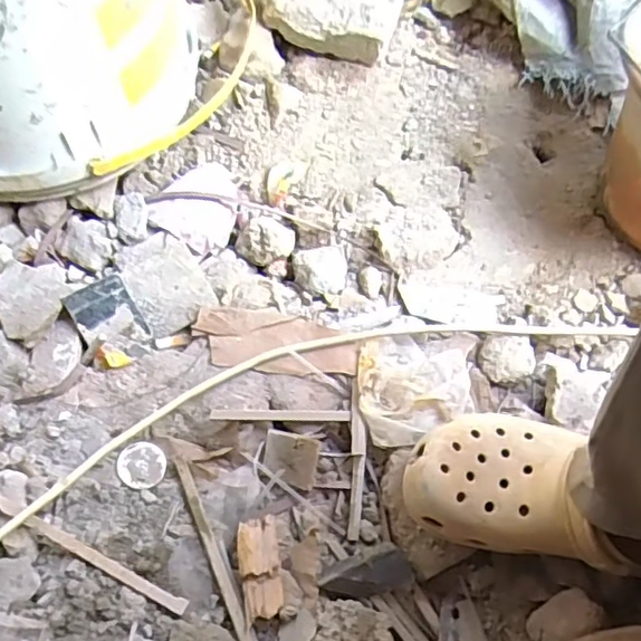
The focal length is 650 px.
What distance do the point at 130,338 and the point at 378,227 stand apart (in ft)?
0.85

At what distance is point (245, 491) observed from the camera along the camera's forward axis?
0.51 m

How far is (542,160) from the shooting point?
27.84 inches

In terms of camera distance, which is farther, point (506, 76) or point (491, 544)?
point (506, 76)

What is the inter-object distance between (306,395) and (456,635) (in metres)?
0.23

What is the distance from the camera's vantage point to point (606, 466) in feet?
1.34

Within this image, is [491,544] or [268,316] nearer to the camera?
[491,544]

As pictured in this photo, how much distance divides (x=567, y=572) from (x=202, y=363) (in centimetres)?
34.8

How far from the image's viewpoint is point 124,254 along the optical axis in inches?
24.65

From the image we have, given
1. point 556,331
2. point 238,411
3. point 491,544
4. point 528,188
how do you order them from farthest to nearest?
1. point 528,188
2. point 556,331
3. point 238,411
4. point 491,544

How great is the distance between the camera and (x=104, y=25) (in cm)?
53.5

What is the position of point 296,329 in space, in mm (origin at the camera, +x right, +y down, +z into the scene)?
(-22, 11, 593)

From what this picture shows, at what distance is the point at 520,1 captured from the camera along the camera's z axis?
27.02 inches

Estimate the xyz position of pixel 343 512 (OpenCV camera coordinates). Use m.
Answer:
(0.019, 0.158, 0.521)

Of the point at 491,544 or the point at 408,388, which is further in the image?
the point at 408,388

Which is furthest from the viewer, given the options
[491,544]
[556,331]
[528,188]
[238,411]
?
[528,188]

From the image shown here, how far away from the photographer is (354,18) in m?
0.68

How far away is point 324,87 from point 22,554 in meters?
0.53

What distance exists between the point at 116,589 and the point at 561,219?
0.54 metres

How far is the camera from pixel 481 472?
1.556ft

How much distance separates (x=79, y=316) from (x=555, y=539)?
1.451 ft

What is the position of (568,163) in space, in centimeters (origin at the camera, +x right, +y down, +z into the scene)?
(26.0, -16.1, 69.8)

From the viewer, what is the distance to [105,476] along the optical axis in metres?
0.52
